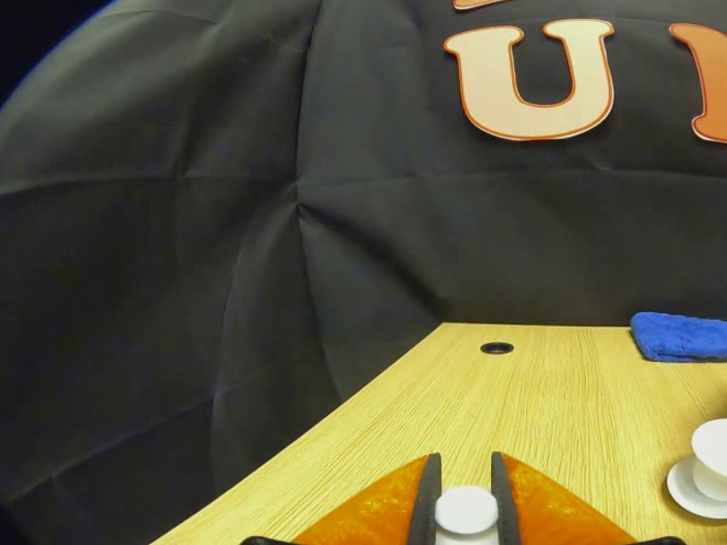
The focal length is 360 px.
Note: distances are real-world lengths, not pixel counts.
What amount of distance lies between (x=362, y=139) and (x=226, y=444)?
685mm

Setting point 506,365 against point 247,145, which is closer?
point 506,365

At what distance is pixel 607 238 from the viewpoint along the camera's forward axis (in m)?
0.494

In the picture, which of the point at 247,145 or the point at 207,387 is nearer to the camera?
the point at 207,387

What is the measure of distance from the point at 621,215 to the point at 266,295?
25.67 inches

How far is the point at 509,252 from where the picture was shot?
0.599 m

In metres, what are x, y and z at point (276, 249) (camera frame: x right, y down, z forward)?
(-0.171, -0.052, 0.673)

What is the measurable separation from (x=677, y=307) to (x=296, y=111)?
34.40 inches

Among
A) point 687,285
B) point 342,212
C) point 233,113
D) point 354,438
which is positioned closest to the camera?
point 354,438

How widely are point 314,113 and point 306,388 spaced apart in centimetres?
65.7

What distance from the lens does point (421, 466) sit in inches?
4.74

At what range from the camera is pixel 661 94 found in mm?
364

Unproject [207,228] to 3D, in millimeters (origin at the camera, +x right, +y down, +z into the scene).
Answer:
(-263, -86, 547)

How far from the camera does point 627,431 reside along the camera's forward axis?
0.237 m

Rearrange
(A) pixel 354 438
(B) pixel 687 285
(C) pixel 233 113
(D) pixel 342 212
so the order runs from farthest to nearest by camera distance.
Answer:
(D) pixel 342 212 → (C) pixel 233 113 → (B) pixel 687 285 → (A) pixel 354 438

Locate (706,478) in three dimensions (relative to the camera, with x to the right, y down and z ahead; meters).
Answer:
(0.207, 0.147, 0.103)

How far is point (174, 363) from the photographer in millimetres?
485

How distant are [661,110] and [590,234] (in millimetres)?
298

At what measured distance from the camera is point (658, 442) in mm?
203

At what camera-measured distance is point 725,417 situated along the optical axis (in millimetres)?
189

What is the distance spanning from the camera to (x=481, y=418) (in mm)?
331

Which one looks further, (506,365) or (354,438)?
(506,365)

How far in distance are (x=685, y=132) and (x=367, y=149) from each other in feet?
1.920
